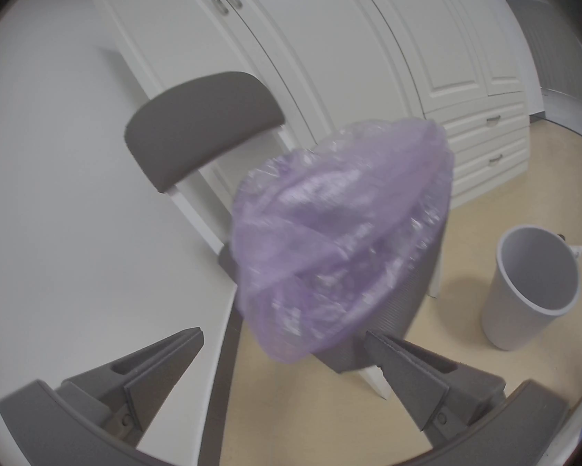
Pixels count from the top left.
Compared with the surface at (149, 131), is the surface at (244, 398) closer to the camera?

nope

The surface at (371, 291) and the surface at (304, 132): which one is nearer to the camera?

the surface at (371, 291)

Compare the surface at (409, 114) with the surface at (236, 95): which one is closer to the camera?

the surface at (236, 95)

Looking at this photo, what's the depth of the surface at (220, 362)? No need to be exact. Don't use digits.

fifty-three centimetres

